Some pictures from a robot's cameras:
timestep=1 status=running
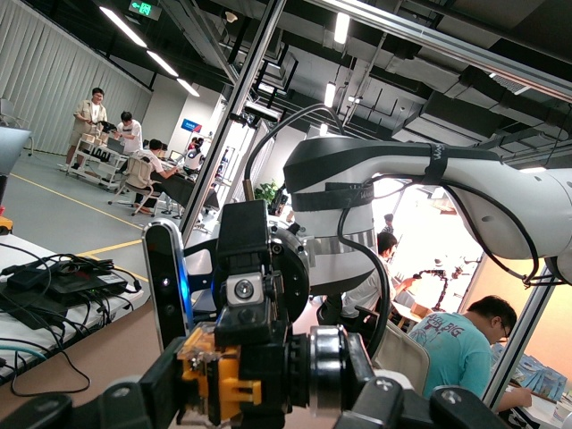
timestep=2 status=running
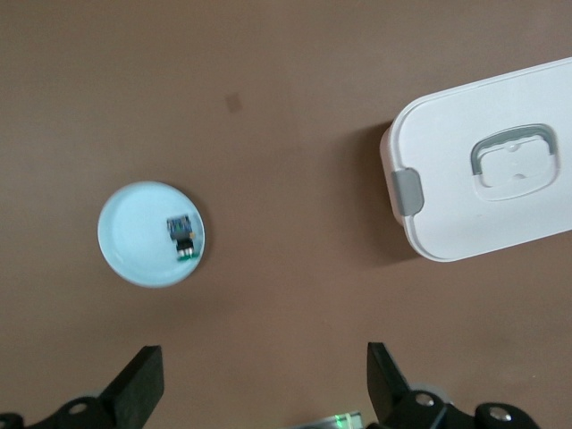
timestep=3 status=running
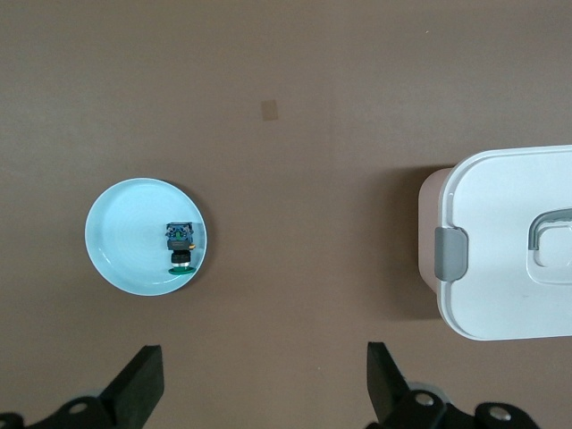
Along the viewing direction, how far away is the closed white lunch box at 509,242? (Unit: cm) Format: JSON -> {"value_cm": 40.7}
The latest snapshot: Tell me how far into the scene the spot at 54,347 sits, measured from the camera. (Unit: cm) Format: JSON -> {"value_cm": 56.5}
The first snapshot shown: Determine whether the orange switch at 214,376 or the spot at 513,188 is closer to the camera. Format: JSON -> {"value": "orange switch at 214,376"}
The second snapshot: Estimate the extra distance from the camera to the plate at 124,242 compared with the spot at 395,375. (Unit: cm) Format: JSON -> {"value_cm": 49.9}
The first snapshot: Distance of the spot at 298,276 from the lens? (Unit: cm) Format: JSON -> {"value_cm": 26.1}
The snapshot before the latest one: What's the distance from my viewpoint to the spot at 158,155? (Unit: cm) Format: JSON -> {"value_cm": 59.8}
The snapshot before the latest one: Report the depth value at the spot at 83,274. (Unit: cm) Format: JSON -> {"value_cm": 62.5}
